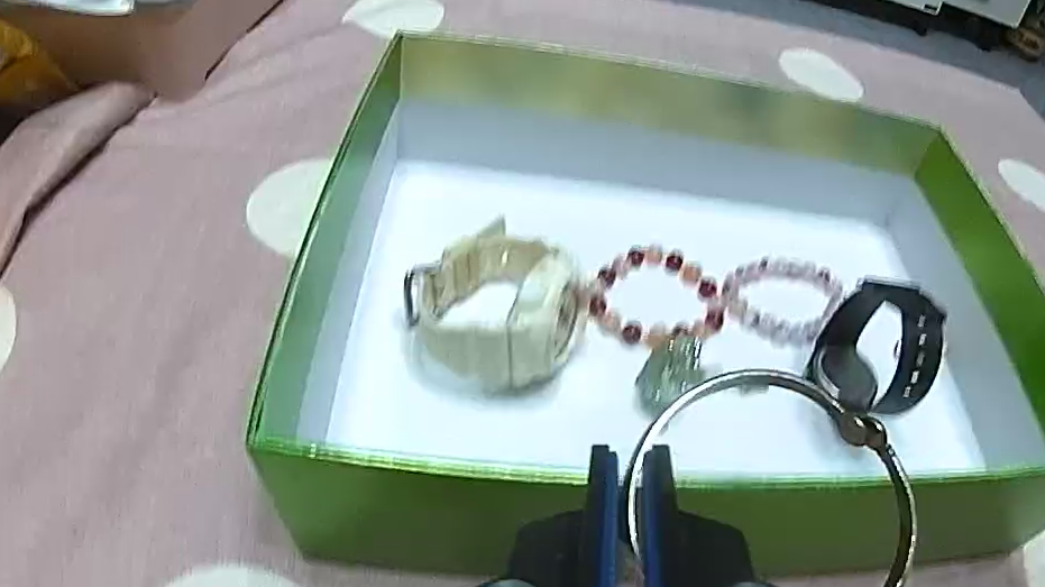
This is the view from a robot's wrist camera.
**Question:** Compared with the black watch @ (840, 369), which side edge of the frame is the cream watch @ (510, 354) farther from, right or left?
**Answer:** Right

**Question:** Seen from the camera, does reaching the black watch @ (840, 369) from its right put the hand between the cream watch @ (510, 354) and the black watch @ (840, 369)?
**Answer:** No

